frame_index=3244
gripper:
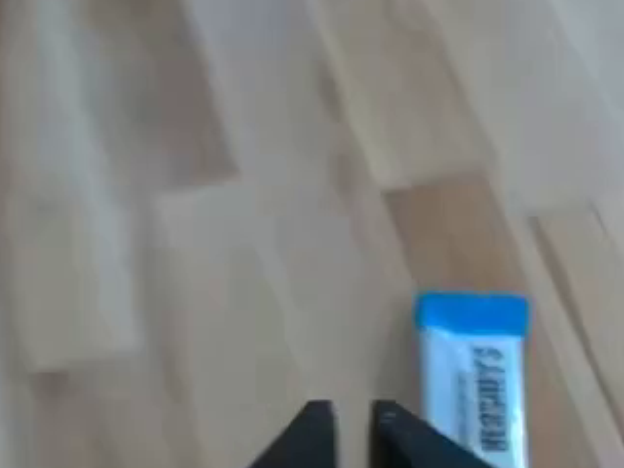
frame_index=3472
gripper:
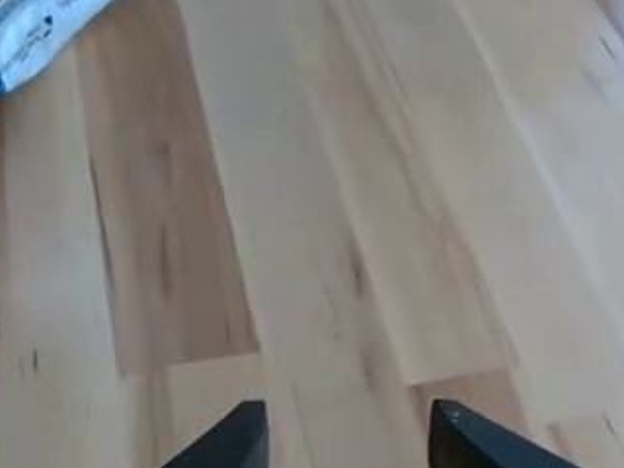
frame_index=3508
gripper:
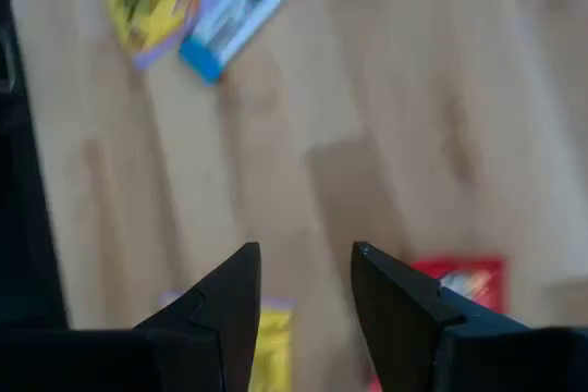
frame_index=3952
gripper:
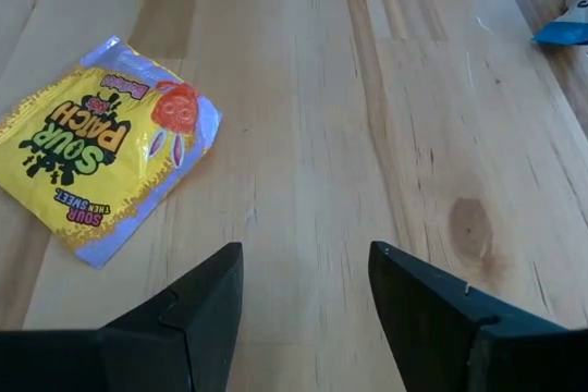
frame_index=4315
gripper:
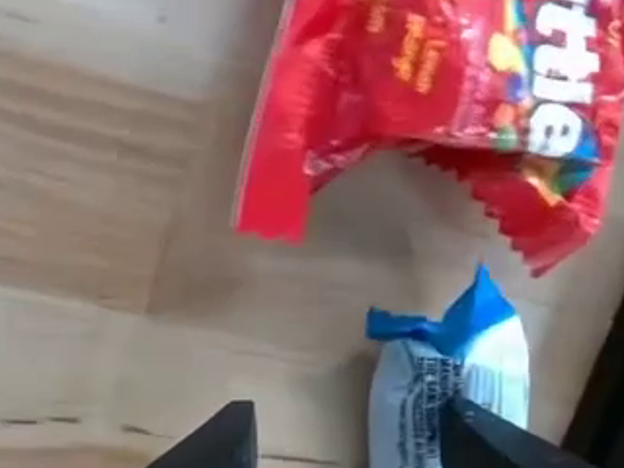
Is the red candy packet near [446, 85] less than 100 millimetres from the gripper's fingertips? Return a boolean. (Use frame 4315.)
true
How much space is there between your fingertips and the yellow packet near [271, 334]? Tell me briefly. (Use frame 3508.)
The gap is 106 millimetres.
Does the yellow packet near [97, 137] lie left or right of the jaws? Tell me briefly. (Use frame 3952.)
Left for the yellow packet near [97, 137].
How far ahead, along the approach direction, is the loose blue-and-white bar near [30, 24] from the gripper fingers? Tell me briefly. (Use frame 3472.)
139 millimetres.
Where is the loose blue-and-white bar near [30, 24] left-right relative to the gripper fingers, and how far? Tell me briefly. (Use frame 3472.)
102 millimetres left, roughly.
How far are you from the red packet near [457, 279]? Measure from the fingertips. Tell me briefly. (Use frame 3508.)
About 109 millimetres straight-line.
